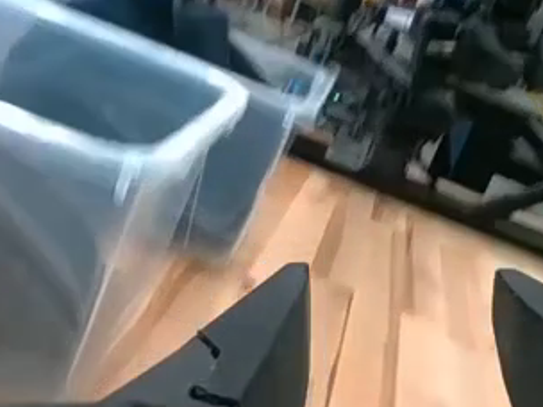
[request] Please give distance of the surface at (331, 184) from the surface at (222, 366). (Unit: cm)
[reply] around 49.8 cm
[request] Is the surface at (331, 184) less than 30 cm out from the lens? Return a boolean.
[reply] false
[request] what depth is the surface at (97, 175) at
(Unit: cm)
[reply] around 22.6 cm
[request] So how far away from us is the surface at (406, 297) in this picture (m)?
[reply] around 0.424 m
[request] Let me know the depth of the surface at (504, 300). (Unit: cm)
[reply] around 9.5 cm
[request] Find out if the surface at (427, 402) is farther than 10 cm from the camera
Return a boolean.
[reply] true
